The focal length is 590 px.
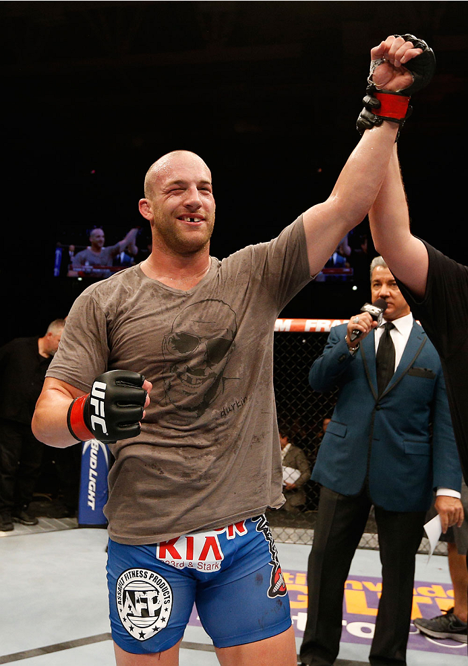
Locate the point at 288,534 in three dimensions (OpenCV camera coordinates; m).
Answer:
(0.39, 1.46, 4.27)

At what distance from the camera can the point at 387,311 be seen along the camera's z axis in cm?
242

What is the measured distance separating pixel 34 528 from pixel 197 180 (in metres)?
3.70

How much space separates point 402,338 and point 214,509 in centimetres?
138

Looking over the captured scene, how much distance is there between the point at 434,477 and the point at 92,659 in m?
1.55

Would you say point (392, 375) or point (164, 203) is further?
point (392, 375)

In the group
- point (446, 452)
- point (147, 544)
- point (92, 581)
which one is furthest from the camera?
point (92, 581)

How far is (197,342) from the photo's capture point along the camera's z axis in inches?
53.3

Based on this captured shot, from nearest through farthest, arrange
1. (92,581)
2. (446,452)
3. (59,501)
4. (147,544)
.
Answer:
(147,544) → (446,452) → (92,581) → (59,501)

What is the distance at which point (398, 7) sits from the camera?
17.0 feet

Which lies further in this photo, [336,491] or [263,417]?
[336,491]

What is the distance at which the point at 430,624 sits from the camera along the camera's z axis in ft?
8.95

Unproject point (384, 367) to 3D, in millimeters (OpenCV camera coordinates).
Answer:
(611, 141, 2389)

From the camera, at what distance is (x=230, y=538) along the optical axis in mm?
1318

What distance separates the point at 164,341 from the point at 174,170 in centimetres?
43

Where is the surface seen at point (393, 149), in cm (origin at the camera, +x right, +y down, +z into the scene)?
(36, -41, 133)

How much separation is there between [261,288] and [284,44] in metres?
5.19

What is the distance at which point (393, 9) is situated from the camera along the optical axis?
5.21 m

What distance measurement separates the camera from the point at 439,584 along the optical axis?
3.32 m

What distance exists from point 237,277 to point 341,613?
157 cm

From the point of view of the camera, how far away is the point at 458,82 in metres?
6.29

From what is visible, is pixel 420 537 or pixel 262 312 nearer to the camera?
pixel 262 312

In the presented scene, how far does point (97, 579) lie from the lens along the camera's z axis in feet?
11.0
